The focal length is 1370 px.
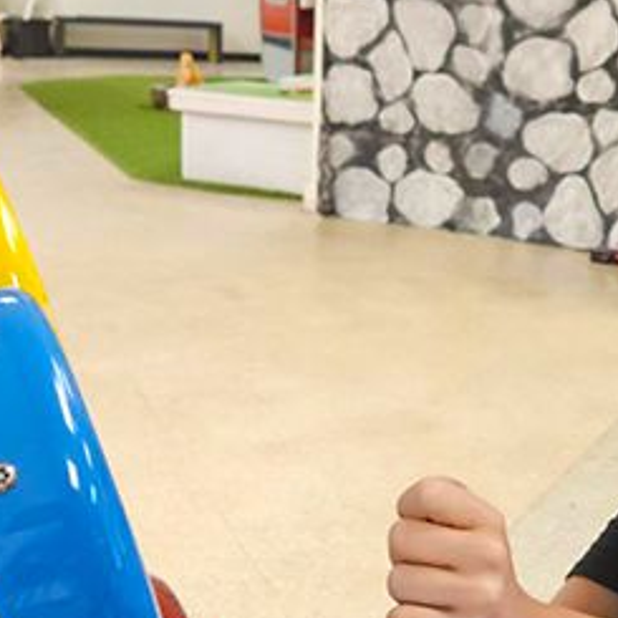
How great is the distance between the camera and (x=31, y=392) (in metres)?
0.44

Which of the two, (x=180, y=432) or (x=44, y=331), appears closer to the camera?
(x=44, y=331)

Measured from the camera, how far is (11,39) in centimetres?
1171

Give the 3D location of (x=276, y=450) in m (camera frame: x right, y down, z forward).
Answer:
(-0.06, 0.26, 2.54)

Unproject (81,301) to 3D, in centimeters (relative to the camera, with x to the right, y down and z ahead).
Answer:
(-57, -2, 355)

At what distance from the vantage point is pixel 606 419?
276 cm

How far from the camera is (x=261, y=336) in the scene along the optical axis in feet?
10.8

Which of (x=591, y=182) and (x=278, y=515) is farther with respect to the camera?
(x=591, y=182)

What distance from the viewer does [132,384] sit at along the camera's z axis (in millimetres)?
2895

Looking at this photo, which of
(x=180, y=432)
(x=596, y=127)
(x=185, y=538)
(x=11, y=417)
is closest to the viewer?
(x=11, y=417)

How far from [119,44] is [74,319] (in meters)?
9.26

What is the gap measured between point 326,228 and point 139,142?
2.16 meters

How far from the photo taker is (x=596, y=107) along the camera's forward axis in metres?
4.29

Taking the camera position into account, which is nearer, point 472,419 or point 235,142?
point 472,419

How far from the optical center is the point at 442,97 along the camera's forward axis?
4.56 m

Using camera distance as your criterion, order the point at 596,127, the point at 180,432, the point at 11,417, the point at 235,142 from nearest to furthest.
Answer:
the point at 11,417 < the point at 180,432 < the point at 596,127 < the point at 235,142

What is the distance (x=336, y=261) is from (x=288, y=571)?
2.17 m

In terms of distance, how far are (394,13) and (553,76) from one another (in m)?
0.60

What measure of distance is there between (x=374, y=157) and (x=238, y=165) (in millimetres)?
818

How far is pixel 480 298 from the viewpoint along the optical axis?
146 inches

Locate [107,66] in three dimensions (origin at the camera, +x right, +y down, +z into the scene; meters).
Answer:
(-1.61, -1.94, 11.37)

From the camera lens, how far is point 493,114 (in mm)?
4490

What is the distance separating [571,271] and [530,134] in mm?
552
